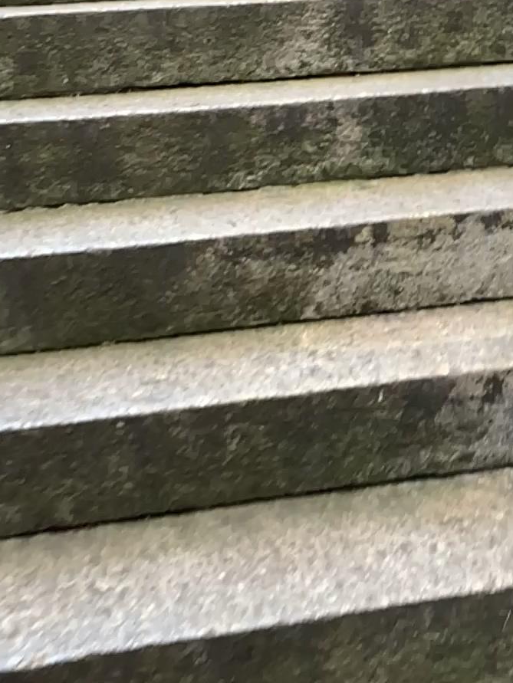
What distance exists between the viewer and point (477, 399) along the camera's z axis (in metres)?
1.80

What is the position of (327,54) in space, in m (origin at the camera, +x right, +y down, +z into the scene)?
(0.15, -0.60, 2.53)

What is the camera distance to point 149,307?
201 cm

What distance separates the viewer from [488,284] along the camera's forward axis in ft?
6.77

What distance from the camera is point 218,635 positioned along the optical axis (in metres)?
1.50

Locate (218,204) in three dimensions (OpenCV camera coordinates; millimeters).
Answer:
(-66, -239, 2149)

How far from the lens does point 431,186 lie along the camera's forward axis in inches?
83.6

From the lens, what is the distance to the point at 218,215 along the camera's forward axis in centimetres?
209

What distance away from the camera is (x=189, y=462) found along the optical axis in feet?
5.80

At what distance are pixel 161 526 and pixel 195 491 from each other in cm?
7

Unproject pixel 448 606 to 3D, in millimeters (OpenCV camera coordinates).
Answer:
(237, 327, 1527)

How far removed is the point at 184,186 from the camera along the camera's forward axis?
2.26 metres

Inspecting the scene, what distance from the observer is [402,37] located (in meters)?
2.59
